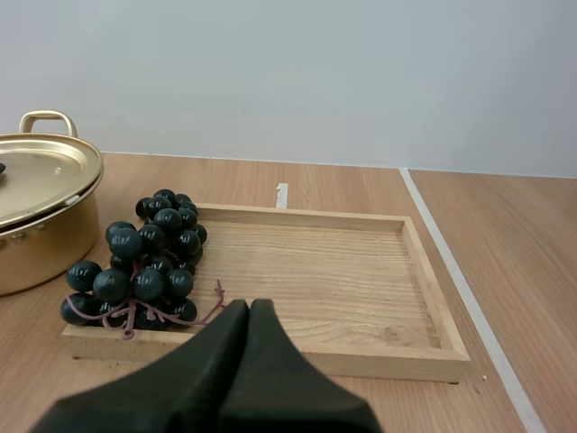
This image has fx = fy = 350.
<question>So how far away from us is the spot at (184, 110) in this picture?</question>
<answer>44.6 cm</answer>
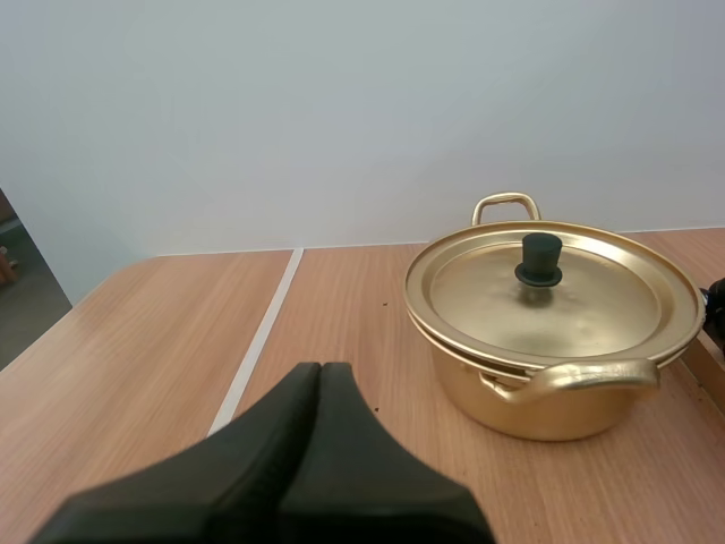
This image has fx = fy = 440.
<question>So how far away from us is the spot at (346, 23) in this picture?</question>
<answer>38.6 cm</answer>
